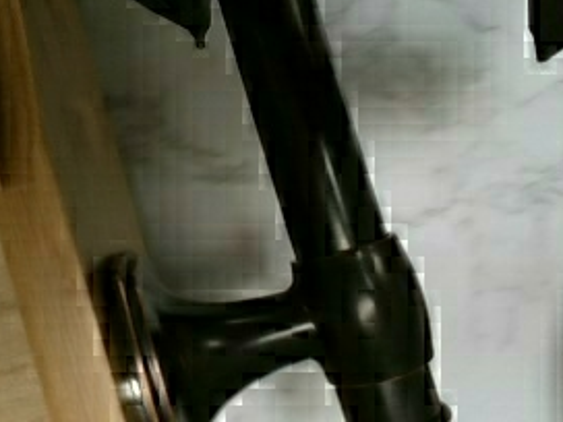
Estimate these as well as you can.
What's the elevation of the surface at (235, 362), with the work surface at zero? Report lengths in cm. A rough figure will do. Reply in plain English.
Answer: Its height is 8 centimeters.
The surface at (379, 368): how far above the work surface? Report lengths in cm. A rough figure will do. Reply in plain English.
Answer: Its height is 9 centimeters.
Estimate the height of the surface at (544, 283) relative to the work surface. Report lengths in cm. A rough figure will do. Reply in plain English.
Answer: It's 0 centimeters up.
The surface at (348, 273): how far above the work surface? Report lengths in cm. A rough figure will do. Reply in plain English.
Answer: Its height is 9 centimeters.
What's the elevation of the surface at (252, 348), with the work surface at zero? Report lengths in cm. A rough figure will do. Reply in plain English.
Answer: It's 8 centimeters up.
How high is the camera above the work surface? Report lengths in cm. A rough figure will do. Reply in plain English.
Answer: It's 23 centimeters up.
